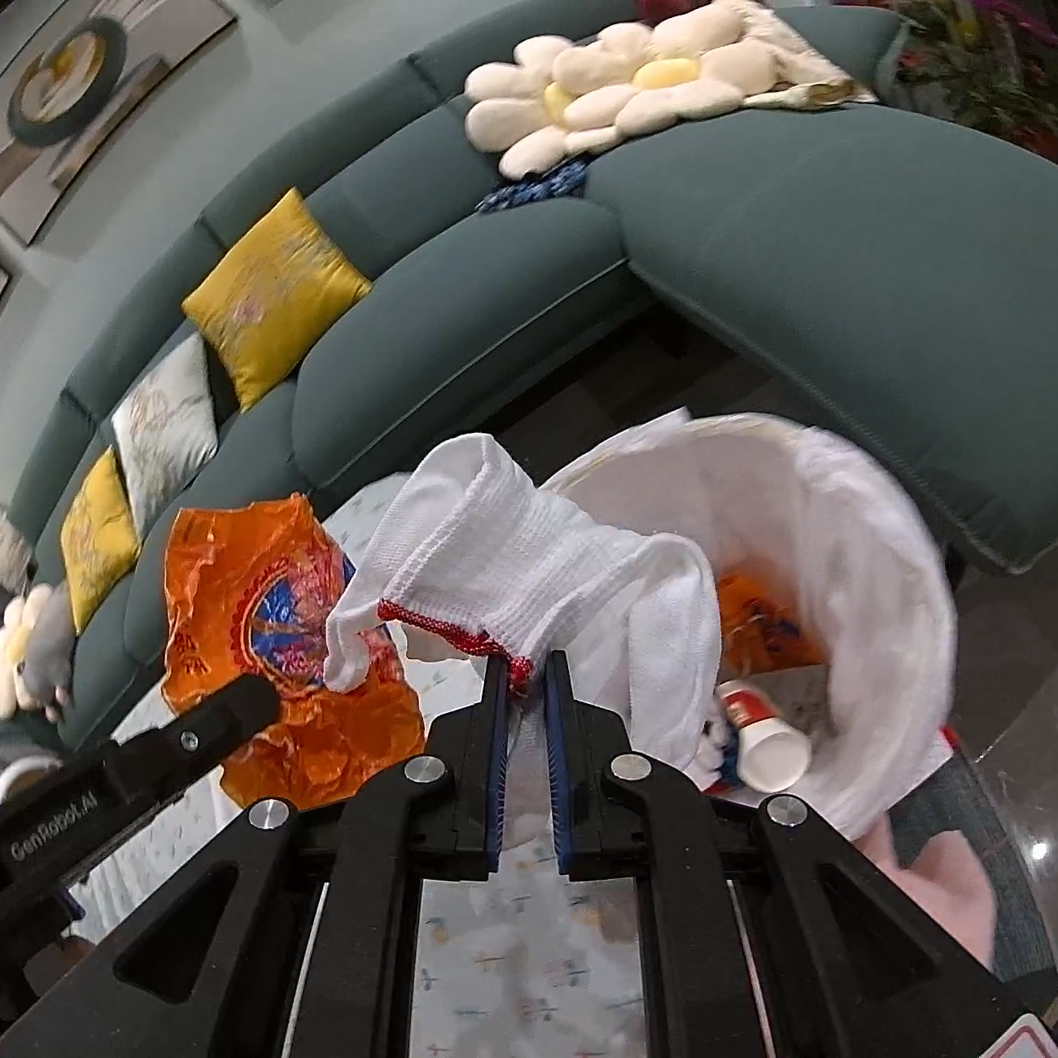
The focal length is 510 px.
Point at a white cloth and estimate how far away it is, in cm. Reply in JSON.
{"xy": [482, 560], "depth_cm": 12.7}
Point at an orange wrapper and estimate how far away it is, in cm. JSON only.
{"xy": [255, 578], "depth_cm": 16.5}
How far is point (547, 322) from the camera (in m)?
0.778
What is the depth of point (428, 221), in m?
1.025
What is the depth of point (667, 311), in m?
1.029
